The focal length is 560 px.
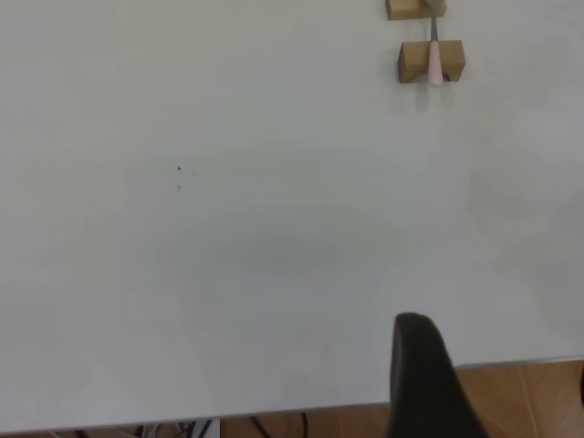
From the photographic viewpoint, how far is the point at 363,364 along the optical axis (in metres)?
0.46

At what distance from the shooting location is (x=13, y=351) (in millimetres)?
471

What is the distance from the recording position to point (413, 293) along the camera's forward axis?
0.49 meters

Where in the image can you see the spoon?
[435, 57]

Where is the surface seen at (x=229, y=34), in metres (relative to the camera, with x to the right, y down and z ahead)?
(-0.075, -0.209, 0.612)

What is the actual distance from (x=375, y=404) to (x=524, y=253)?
0.19 metres

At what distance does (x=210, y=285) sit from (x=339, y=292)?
0.374 feet

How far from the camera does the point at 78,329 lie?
1.566ft

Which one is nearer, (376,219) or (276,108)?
(376,219)

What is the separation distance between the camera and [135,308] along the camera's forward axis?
484mm

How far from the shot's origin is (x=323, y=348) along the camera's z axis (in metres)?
0.47

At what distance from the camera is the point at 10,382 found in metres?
0.46

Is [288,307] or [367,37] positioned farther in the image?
[367,37]

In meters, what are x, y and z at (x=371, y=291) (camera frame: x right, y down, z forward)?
(0.064, 0.058, 0.487)

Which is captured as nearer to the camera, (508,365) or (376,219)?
(508,365)

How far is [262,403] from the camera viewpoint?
450 mm

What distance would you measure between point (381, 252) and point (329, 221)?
5.6cm

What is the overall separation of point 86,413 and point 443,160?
0.39 meters
